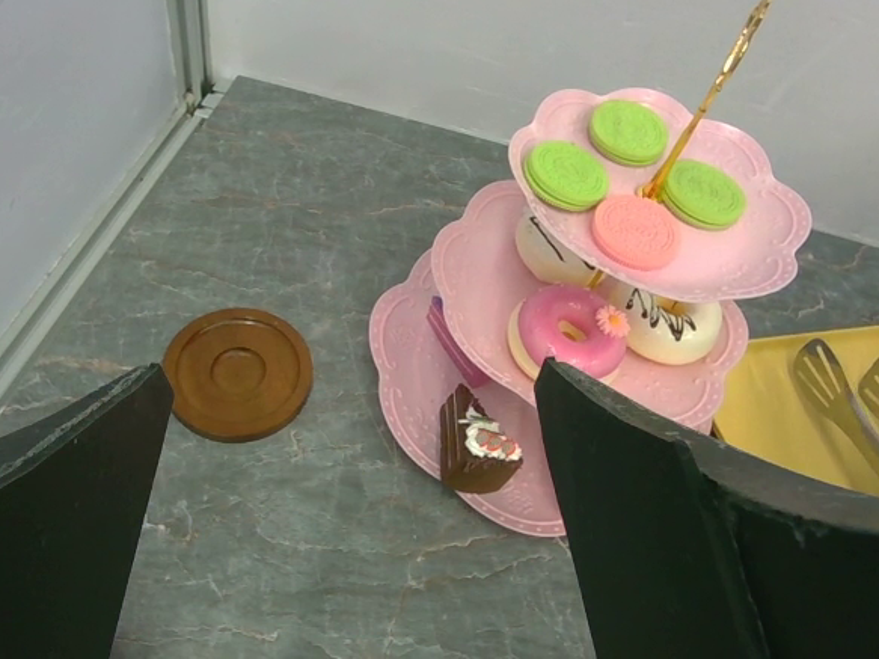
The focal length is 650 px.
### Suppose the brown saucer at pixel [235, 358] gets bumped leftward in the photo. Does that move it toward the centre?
no

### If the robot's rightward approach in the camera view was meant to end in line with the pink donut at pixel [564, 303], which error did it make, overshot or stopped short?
stopped short

